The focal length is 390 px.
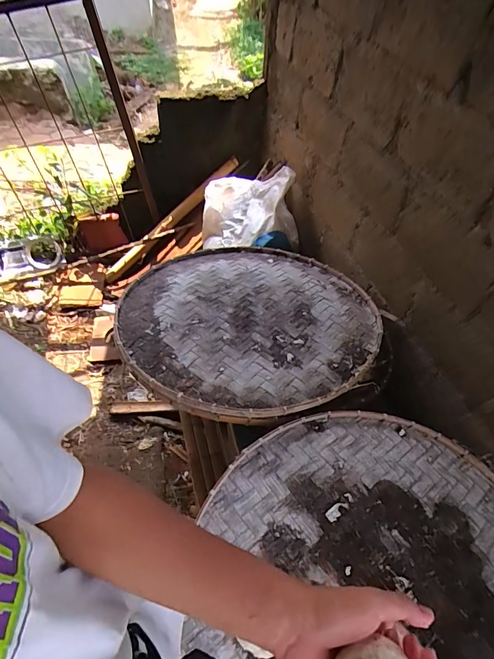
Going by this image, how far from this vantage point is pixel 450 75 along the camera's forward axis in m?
0.77

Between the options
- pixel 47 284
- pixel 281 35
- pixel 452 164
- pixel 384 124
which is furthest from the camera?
pixel 47 284

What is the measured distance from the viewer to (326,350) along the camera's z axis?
0.96m

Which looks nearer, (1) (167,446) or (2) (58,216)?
(1) (167,446)

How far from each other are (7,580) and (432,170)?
38.56 inches

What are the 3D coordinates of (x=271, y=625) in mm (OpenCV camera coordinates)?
(21, 250, 327)

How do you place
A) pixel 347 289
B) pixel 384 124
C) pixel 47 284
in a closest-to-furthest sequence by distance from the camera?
pixel 384 124 → pixel 347 289 → pixel 47 284

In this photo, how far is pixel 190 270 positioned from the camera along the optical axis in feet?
3.94

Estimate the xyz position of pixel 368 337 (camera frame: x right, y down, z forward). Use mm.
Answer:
(320, 21, 1015)

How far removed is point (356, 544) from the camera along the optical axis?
2.305 ft

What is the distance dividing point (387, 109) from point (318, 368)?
664 mm

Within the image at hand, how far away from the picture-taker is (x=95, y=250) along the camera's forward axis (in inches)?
71.43

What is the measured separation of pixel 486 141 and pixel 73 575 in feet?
3.06

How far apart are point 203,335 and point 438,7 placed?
2.776 feet

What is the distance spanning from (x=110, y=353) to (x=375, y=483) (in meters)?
1.19

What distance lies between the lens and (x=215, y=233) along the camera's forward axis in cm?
157.8

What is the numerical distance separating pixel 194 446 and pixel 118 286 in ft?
3.33

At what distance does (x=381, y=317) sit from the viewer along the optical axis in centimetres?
108.5

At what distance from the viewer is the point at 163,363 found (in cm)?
90.7

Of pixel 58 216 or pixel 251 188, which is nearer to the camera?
pixel 251 188

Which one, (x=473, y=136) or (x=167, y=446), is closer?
(x=473, y=136)

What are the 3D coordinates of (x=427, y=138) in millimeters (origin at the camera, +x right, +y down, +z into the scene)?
(404, -428, 866)

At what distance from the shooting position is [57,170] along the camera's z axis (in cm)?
157.3
